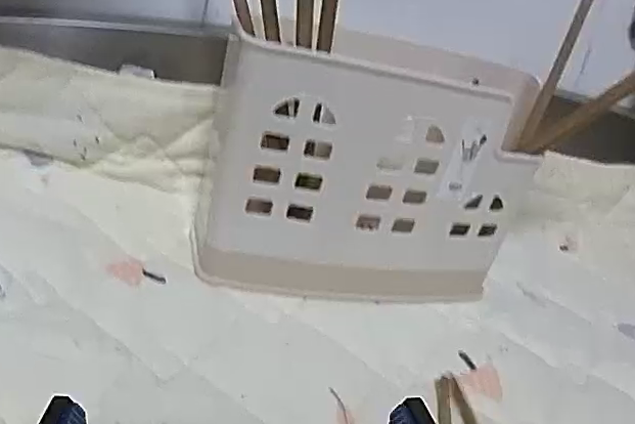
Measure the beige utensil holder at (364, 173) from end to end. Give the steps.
True size ≈ 15.3 cm
Opposite edges: (347, 297), (394, 40)
Size in the image = sqrt((394 - 347)^2 + (297 - 40)^2) = 261 px
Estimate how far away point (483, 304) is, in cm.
39.1
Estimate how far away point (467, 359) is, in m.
0.340
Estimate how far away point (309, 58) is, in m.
0.283
